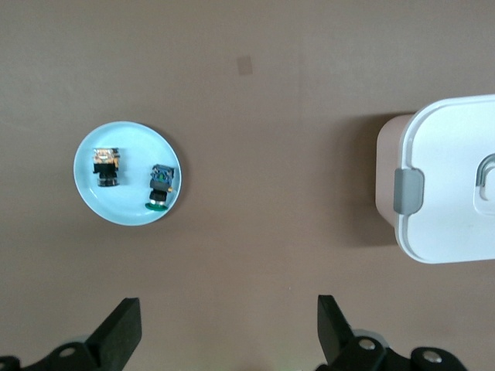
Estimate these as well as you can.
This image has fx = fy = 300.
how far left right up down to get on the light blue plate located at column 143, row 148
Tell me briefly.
7.1 inches to the left and 4.0 inches up, roughly.

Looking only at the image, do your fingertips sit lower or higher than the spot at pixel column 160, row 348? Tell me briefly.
In the image, the fingertips appear higher than the spot at pixel column 160, row 348.

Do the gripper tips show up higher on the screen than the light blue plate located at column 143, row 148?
No.

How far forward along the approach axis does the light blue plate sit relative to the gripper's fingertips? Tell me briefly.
14.8 inches along the approach axis.

